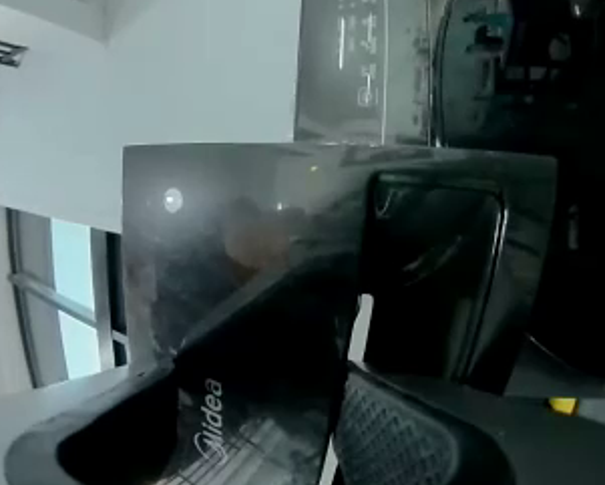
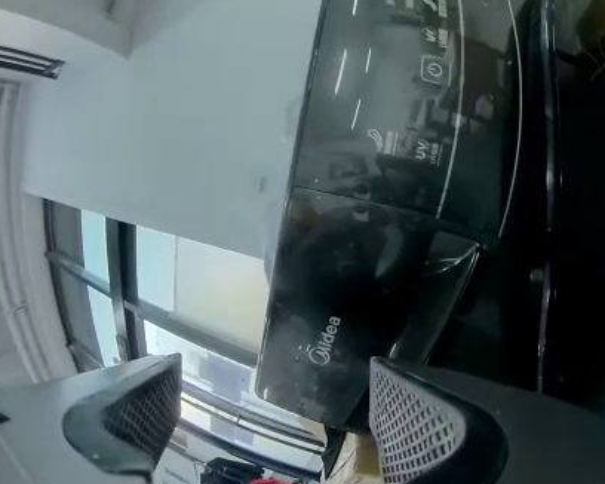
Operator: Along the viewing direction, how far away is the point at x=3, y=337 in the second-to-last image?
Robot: about 2.56 metres
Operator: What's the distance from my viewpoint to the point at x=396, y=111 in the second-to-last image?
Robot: about 0.26 metres
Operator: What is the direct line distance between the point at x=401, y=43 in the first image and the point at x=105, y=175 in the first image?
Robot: about 1.80 metres
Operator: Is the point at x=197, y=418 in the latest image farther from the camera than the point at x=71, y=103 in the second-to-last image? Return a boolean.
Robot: true
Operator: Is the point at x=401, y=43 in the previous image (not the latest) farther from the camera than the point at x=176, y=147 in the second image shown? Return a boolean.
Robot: false
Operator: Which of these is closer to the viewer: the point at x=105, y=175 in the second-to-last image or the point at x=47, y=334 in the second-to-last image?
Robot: the point at x=105, y=175 in the second-to-last image
